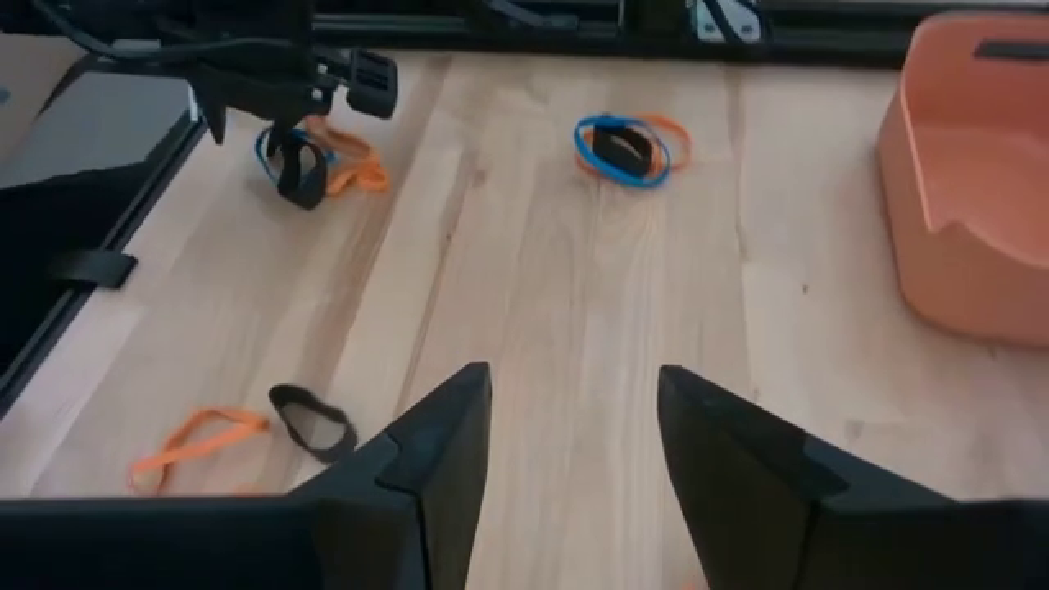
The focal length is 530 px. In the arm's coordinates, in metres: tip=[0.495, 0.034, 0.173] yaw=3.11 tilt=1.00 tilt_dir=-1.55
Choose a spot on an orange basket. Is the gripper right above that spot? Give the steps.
Orange basket: pixel (962, 140)
Spot straight below the gripper: (578, 557)
Offset right in the image ≈ 0.290 m
Offset up in the image ≈ 0.268 m
Image right, in the arm's axes = (cos(yaw), sin(yaw)) = (cos(3.11), sin(3.11)) = (-1.000, 0.032)
Image up, in the arm's axes = (-sin(yaw), cos(yaw)) = (-0.032, -1.000)
Move = offset right * image right + offset up * image up = 0.290 * (-1.000, 0.032) + 0.268 * (-0.032, -1.000) = (-0.299, -0.259) m
Goal = tip + move = (0.495, 0.034) + (-0.299, -0.259) = (0.196, -0.225) m
Length of the move = sqrt((-0.299)^2 + (-0.259)^2) = 0.396 m
Lined up (within 0.02 m)? 0.396 >= 0.02, so no
